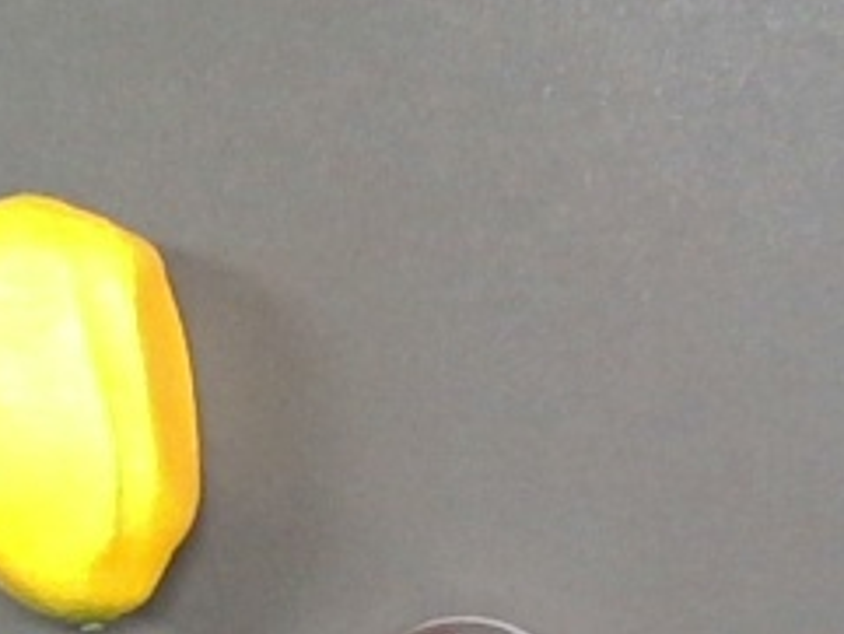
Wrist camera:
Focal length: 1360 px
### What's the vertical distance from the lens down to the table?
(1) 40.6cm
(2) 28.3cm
(2) 28.3cm

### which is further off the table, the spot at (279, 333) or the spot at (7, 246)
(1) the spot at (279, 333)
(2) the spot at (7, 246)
(2) the spot at (7, 246)

